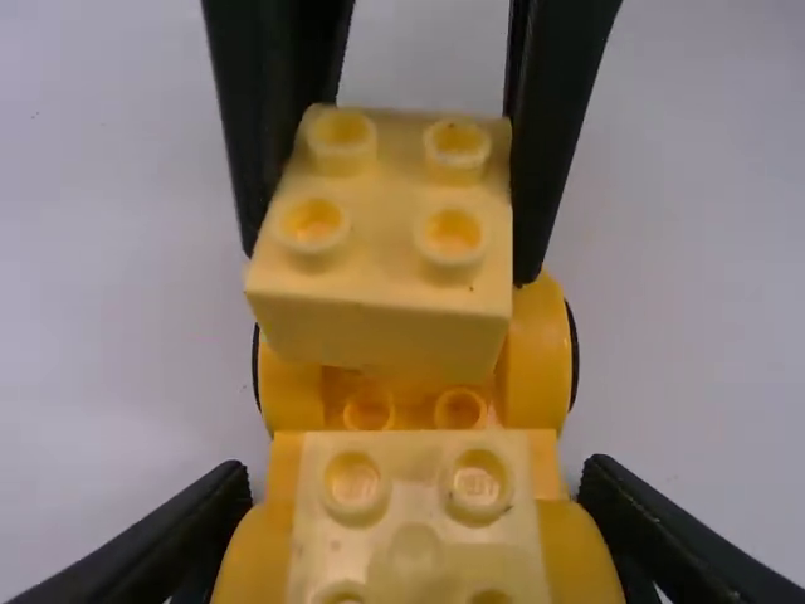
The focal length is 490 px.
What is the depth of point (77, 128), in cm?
16.8
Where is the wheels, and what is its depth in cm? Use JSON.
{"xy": [542, 357], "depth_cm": 7.9}
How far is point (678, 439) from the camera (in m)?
0.108
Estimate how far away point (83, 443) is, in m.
0.108
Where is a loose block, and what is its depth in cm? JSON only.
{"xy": [383, 276], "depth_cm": 6.1}
